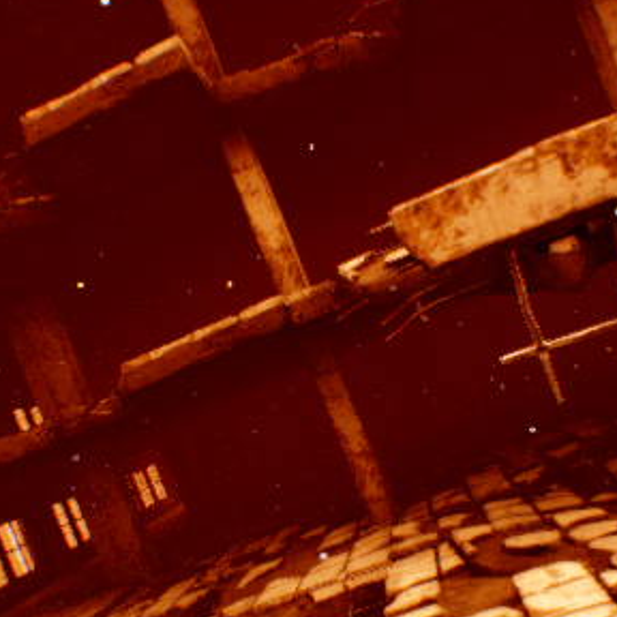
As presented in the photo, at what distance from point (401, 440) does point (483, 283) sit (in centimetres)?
1221

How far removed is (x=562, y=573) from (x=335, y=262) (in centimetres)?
1281

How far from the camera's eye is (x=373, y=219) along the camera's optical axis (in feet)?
56.8

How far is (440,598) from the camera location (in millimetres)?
5584

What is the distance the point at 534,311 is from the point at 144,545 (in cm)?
1039

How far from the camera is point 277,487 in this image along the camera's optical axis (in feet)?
56.0

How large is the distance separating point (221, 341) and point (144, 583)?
6535 mm

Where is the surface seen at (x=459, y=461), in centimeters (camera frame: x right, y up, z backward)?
(267, -276, -1186)

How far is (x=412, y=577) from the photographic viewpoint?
625cm

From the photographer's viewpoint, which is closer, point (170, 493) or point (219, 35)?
point (219, 35)

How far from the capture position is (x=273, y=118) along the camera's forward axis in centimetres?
992

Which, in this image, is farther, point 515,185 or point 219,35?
point 219,35

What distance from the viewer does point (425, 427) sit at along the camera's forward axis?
1667 centimetres

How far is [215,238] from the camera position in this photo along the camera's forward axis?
1423cm

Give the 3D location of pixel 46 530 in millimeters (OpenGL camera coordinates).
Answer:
(-7139, -6092, -17836)

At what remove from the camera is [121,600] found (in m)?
11.2

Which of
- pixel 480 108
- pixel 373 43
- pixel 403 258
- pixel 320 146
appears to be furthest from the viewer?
pixel 480 108

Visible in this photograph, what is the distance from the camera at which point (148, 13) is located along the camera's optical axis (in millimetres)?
11959

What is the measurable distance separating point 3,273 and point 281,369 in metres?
5.07

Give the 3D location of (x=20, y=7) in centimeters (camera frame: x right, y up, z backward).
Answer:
(-417, 423, -1070)

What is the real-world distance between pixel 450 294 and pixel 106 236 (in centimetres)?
800

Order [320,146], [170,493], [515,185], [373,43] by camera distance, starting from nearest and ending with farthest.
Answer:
[515,185] < [373,43] < [320,146] < [170,493]

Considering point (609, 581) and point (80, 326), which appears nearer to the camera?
point (609, 581)
